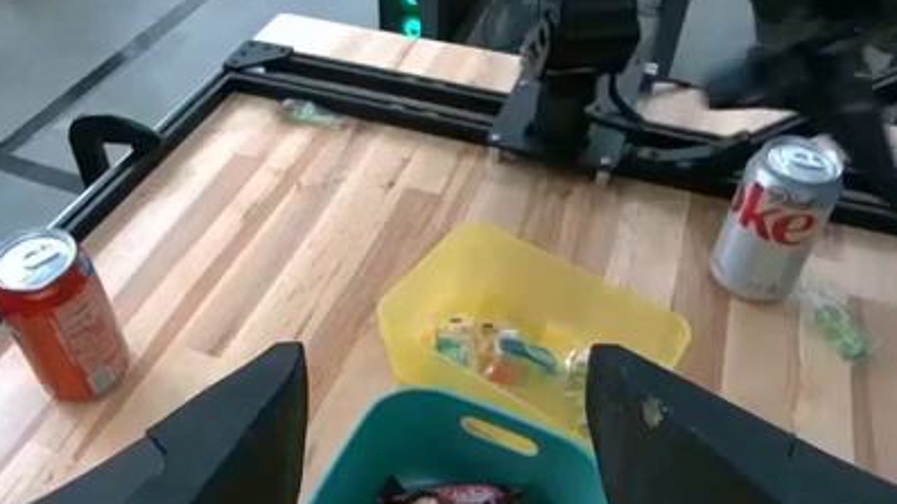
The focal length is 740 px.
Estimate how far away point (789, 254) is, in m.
0.544
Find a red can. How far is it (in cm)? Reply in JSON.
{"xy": [46, 285], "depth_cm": 45.2}
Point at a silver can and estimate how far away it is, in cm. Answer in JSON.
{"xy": [787, 193], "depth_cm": 51.5}
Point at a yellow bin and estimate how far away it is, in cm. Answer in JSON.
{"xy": [486, 279], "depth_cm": 57.9}
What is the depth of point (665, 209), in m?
0.677
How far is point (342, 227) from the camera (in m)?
0.667
